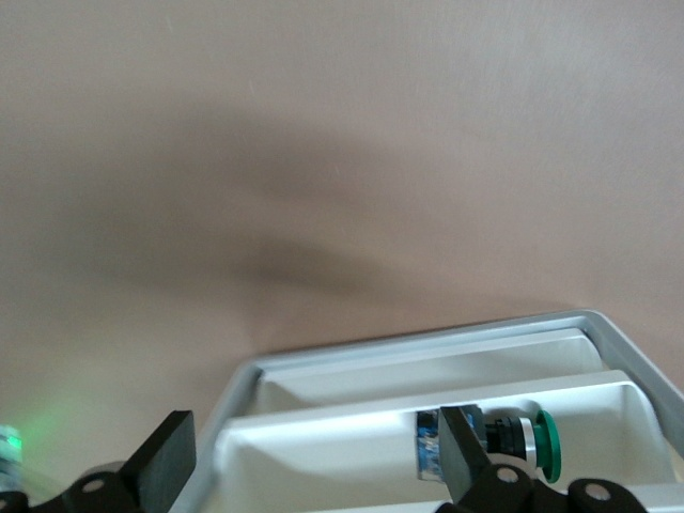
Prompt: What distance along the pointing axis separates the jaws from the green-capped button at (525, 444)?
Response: 66 millimetres.

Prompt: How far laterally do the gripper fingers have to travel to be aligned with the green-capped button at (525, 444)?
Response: Right: 112 millimetres.

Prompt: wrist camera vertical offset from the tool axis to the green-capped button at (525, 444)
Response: Down: 48 millimetres.

